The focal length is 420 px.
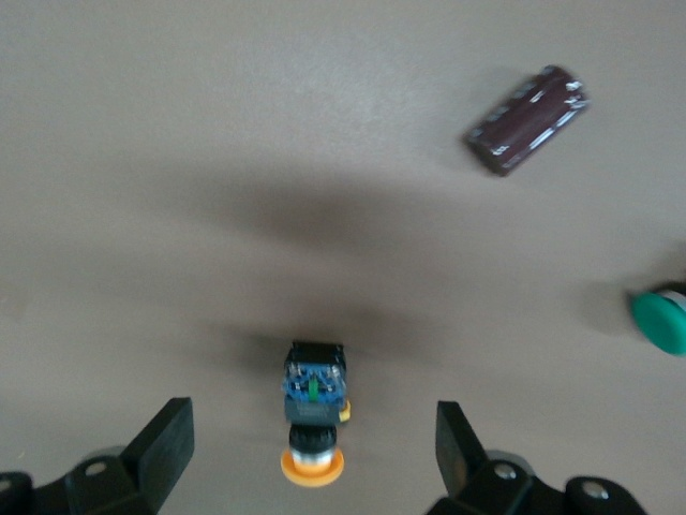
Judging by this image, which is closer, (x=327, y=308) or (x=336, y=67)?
(x=336, y=67)

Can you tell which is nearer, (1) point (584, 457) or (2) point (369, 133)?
(2) point (369, 133)

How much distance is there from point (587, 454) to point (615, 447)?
18 mm

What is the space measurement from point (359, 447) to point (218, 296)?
0.448 feet

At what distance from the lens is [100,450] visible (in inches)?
10.88

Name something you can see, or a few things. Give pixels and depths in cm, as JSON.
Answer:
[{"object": "yellow button", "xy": [312, 421], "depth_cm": 23.6}, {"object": "green-capped button", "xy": [659, 319], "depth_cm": 23.1}]

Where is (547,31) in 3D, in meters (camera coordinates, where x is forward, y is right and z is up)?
(0.214, 0.105, 0.118)

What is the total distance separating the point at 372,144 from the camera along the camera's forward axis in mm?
228

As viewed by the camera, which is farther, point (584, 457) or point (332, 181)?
point (584, 457)

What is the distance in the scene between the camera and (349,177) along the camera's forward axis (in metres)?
0.23

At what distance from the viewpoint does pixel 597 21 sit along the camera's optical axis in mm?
212

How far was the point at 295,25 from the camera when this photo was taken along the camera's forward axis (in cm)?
21.4

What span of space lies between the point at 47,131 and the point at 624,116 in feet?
1.04

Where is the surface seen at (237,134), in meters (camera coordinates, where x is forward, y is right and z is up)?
(0.227, -0.059, 0.068)

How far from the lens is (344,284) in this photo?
9.74 inches

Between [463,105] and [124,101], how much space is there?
0.602ft

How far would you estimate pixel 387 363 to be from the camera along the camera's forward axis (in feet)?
0.85

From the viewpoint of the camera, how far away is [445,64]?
0.715 feet
